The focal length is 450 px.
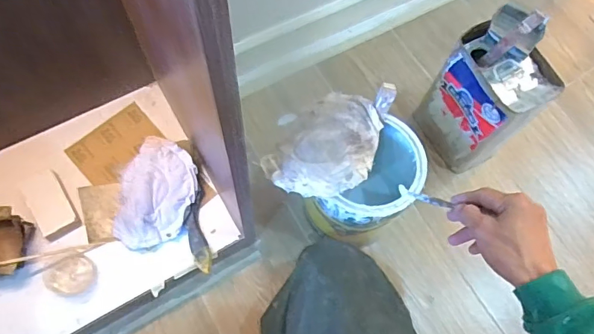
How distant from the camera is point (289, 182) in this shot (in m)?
0.633

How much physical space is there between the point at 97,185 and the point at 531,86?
715 mm

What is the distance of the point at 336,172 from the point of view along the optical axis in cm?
61.8

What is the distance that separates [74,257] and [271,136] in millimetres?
398

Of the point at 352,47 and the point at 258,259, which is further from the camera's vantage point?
the point at 352,47

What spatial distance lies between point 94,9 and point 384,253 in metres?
0.594

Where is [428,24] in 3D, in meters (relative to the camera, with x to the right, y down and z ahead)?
(0.292, -0.318, 0.992)

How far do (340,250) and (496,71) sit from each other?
1.209ft

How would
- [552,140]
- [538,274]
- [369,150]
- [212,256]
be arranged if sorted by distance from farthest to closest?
[552,140], [212,256], [369,150], [538,274]

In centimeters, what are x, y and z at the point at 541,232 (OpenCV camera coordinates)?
(23.6, 6.3, 43.0)

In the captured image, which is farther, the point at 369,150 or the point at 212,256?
the point at 212,256

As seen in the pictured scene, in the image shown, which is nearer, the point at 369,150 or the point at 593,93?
the point at 369,150

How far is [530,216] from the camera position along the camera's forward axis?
0.437m

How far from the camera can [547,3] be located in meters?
1.029

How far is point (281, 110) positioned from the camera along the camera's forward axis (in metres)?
0.909

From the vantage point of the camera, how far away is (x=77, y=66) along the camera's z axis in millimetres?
723

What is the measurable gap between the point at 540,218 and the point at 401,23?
67.1 cm

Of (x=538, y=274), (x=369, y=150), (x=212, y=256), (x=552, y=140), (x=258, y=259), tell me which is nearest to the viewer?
(x=538, y=274)

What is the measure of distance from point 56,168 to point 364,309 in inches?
21.33

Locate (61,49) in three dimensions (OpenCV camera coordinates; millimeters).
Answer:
(-349, -175, 672)

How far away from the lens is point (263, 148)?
87.3 centimetres

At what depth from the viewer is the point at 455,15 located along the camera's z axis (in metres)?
0.995

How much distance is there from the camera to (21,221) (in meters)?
0.684
